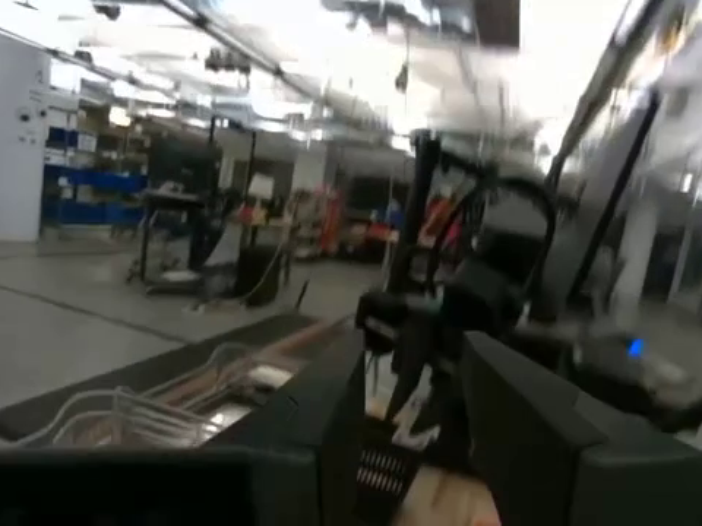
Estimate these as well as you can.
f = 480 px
Input: which of the spot at pixel (313,428) and the spot at pixel (302,116) does the camera see from farther away
Output: the spot at pixel (302,116)
Input: The spot at pixel (449,344) — depth (m)?
Output: about 0.4 metres
Input: What distance is the spot at pixel (342,247) from the camera at (m)?
Output: about 5.7 metres
Input: What distance is the spot at pixel (334,336) from the camera at (m)?
Output: about 4.0 metres
